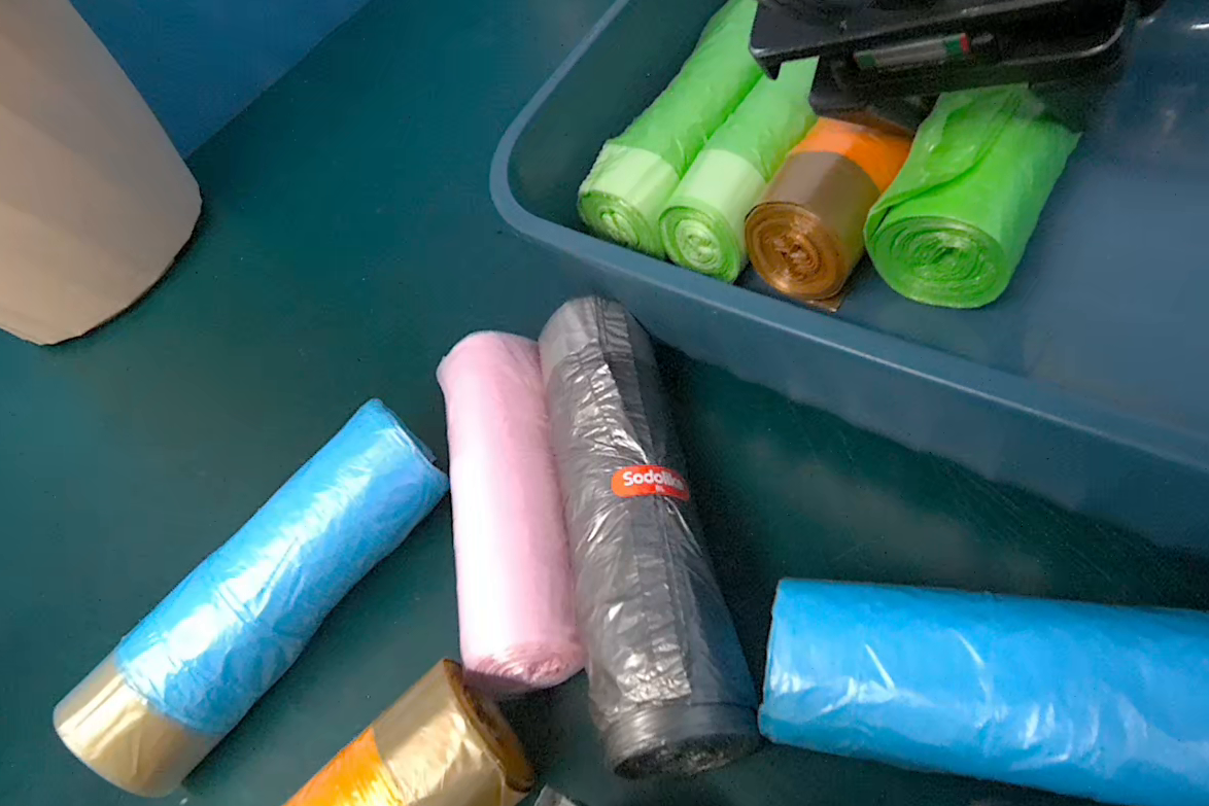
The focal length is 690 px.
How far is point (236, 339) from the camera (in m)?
0.412
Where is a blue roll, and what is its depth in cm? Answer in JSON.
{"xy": [1165, 710], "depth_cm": 15.1}
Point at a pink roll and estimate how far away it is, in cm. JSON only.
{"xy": [513, 556], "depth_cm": 23.2}
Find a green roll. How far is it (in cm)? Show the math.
Location: (953, 221)
Edges: (909, 158), (1031, 231)
Apparent size = sqrt((1031 - 909)^2 + (231 - 158)^2) = 142 px
Physical size: about 4.5 cm
Depth = focal length * physical size / apparent size = 690 * 4.5 / 142 = 21.9 cm
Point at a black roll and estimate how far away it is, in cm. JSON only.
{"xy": [664, 654], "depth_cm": 18.7}
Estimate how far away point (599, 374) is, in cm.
24.2
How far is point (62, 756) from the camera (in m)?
0.299
